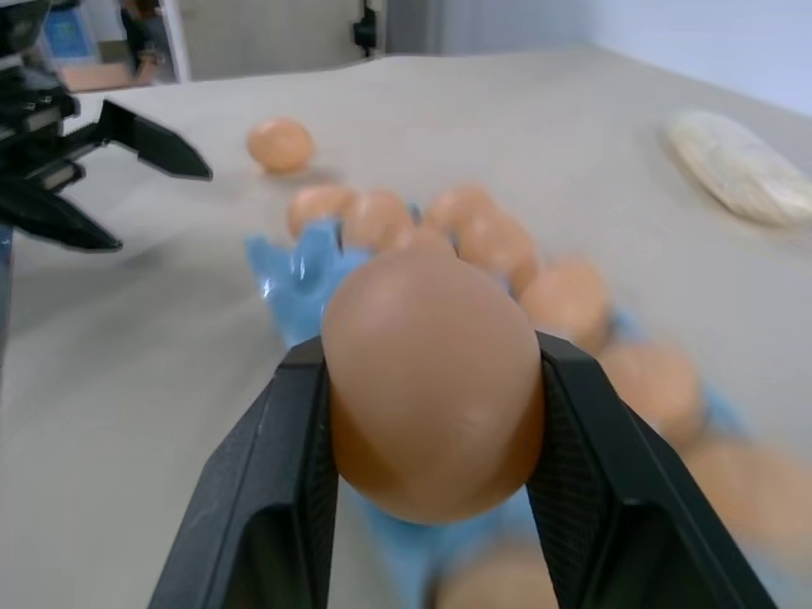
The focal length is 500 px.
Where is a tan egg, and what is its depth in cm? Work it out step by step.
Location: (652, 374)
Edges: (621, 344), (703, 426)
Size in pixels = √((703 − 621)² + (426 − 344)²) = 116 px
Physical size ≈ 4.2 cm
Distance = focal length × physical size / size in pixels = 500 × 4.2 / 116 = 18.1 cm
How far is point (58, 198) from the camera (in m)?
0.240
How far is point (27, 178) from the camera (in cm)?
24.2
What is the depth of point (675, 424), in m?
0.182
